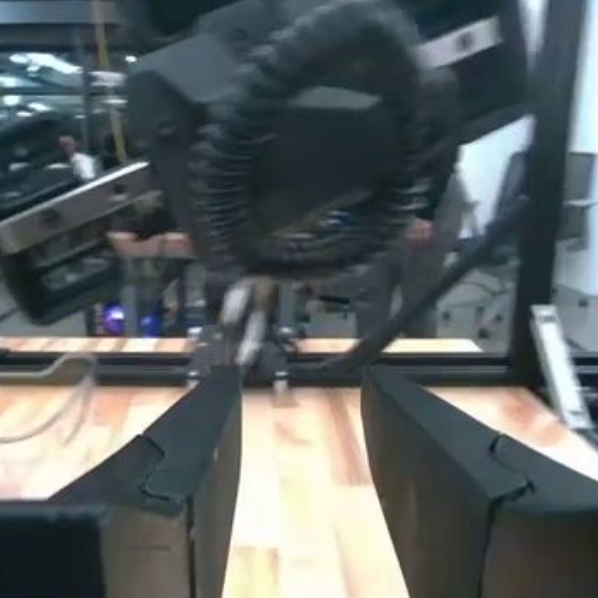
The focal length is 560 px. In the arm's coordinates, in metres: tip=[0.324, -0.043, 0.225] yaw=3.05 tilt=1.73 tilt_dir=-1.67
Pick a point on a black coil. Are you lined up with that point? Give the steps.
Black coil: at (351, 31)
Going straight down, the gripper lands at: (306, 392)
Error right in the picture ~ 0.008 m
Error up in the picture ~ -0.008 m (as if seen from straight overhead; perspective puts the point's pixel above the landing spot)
Picture right, in the arm's axes = (cos(yaw), sin(yaw)) = (cos(3.05), sin(3.05)) = (-0.996, 0.091)
Picture up, in the arm's axes = (-sin(yaw), cos(yaw)) = (-0.091, -0.996)
Move = error right * picture right + error up * picture up = 0.008 * (-0.996, 0.091) + (-0.008) * (-0.091, -0.996) = (-0.007, 0.009) m
Target = tip + move = (0.324, -0.043) + (-0.007, 0.009) = (0.317, -0.034) m
Length of the move = sqrt((-0.007)**2 + 0.009**2) = 0.011 m
Lined up (within 0.02 m)? 0.011 < 0.02, so yes
